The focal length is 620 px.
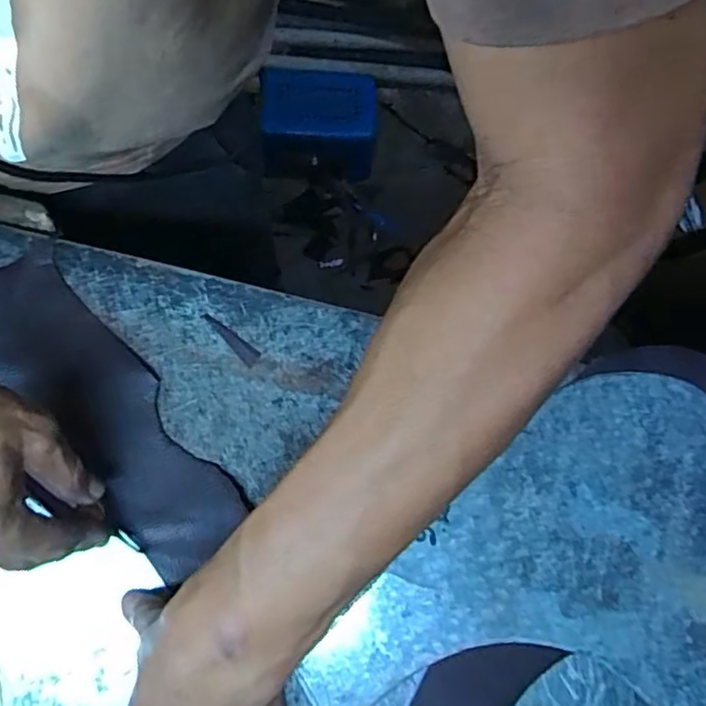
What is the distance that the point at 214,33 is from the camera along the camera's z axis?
27.6 cm

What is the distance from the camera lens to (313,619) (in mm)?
242

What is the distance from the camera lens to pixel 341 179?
1408mm

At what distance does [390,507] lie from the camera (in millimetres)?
229

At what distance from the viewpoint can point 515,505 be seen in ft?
1.30

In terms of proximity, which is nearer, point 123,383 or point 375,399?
point 375,399

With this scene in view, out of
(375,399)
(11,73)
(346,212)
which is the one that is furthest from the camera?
(346,212)

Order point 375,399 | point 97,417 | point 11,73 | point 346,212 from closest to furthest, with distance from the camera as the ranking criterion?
1. point 375,399
2. point 11,73
3. point 97,417
4. point 346,212

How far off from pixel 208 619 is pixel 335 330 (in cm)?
20.7

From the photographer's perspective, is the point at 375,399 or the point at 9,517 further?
the point at 9,517

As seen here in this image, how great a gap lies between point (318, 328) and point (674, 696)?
303 mm

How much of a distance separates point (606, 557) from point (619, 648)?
5.1 cm

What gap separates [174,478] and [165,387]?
57mm

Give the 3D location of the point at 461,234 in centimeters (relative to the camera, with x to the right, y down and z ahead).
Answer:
(3.8, -4.2, 22.0)

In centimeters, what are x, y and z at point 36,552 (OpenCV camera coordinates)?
(-15.2, 9.6, 29.2)

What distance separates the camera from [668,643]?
384 millimetres

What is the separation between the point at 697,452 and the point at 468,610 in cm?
17.6

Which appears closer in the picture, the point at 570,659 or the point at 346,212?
the point at 570,659

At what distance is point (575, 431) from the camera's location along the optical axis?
0.41 metres

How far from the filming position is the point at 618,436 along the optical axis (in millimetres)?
408

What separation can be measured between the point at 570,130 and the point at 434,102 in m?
1.47

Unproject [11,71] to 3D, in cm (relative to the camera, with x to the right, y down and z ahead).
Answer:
(-15.4, -12.7, 26.5)

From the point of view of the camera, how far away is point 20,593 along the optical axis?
35.4cm
